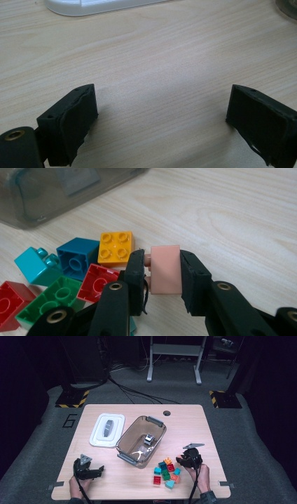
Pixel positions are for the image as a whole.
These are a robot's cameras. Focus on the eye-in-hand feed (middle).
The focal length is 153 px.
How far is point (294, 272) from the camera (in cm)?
13.8
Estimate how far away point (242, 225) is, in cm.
15.9
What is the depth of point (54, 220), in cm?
18.9
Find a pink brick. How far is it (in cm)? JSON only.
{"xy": [166, 269], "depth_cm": 9.5}
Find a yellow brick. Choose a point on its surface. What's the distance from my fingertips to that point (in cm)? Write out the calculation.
Where the fingertips would meet: pixel (160, 263), depth ≈ 11.2 cm
Yellow brick: pixel (115, 249), depth ≈ 14.4 cm
Ahead = object depth - fingertip depth = 14.4 - 11.2 = 3.2 cm
Right of the fingertips ≈ -3.9 cm
Down from the fingertips ≈ -1.2 cm
Total distance = sqrt(ahead^2 + right^2 + down^2) = sqrt(3.2^2 + (-3.9)^2 + (-1.2)^2) = 5.2 cm
